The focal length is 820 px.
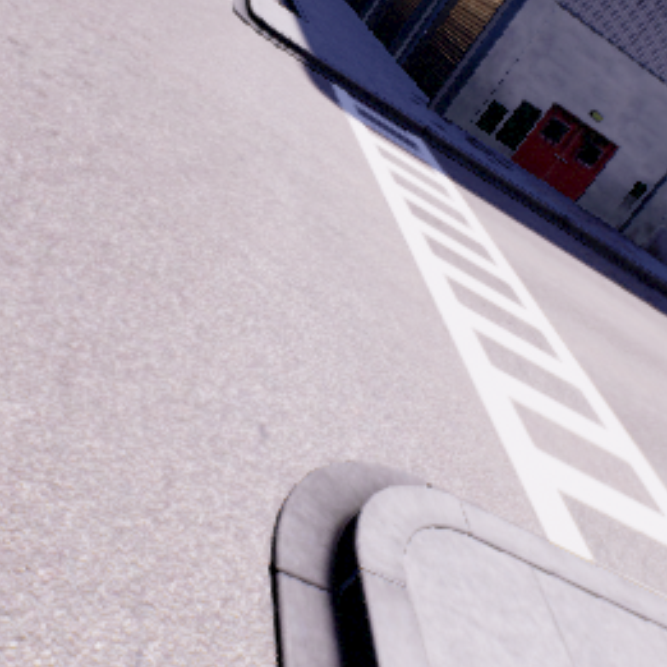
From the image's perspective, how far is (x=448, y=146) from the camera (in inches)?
827

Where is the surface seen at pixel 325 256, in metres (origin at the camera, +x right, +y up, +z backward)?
(-0.09, 0.93, -9.26)

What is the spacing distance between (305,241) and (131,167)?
2.23m

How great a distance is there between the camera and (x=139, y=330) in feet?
19.1

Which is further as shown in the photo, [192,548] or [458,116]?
[458,116]

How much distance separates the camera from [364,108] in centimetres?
1900

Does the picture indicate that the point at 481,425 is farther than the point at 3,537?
Yes

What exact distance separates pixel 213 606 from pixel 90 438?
1.10 meters

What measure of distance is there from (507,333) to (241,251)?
4.65 m

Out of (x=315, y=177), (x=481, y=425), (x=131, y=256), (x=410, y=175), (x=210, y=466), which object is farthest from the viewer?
(x=410, y=175)

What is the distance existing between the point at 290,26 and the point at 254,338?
53.7 feet

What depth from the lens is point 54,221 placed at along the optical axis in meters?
6.22

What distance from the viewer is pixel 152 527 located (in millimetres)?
4535

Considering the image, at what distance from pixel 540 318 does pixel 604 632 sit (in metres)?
7.43

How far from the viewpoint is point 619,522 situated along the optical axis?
8458mm

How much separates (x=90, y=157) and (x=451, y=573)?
4742 mm

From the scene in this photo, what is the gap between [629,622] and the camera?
6.38 meters

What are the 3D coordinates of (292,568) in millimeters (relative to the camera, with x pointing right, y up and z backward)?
(-223, -1202, -4867)

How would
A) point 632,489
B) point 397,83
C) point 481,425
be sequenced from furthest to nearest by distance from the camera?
point 397,83 > point 632,489 > point 481,425

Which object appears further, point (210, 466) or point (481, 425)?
point (481, 425)

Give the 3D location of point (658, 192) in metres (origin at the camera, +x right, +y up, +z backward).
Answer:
(11.13, 4.96, -27.65)

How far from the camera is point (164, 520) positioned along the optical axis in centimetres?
463

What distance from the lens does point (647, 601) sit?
675 centimetres
